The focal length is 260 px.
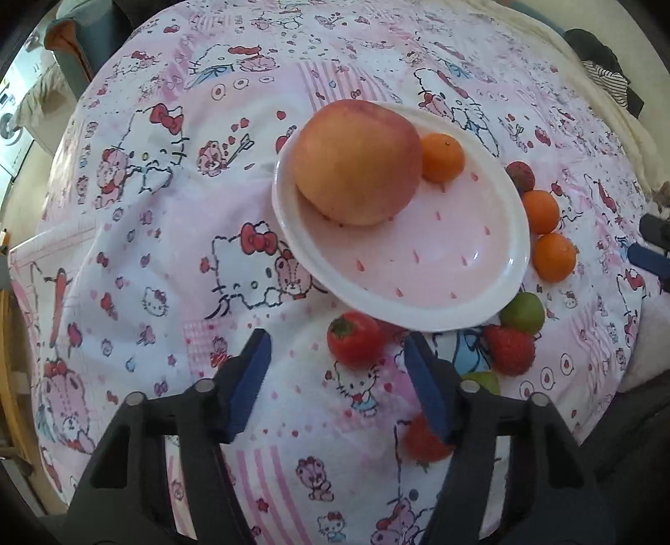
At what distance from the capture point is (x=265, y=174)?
6.58 inches

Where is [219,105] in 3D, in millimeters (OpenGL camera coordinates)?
(-104, 145, -177)

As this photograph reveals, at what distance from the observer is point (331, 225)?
164mm

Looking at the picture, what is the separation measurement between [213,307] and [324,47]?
324 mm

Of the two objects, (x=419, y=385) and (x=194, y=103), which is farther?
(x=194, y=103)

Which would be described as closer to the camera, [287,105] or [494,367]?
[494,367]

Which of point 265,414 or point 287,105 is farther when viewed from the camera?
point 287,105

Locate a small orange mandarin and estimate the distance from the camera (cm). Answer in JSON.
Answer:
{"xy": [441, 157], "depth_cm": 17.5}

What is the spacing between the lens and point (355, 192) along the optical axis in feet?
0.422

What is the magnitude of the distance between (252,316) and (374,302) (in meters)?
0.071

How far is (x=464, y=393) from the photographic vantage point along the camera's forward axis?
0.221 feet

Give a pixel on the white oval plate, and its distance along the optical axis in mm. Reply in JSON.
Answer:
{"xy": [418, 315], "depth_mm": 139}

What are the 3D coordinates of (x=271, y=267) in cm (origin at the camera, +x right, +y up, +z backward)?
(-3.9, 0.1, -15.1)

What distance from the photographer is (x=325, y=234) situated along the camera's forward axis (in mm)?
159

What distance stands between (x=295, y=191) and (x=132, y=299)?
0.403 feet

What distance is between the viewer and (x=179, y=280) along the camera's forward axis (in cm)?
13.4

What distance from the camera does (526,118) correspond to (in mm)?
232

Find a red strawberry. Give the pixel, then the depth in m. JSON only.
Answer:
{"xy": [511, 350], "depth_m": 0.126}

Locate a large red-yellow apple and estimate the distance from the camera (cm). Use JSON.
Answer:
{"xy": [356, 161], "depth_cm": 11.9}

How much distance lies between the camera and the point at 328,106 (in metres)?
0.128

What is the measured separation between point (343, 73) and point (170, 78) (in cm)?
19.3
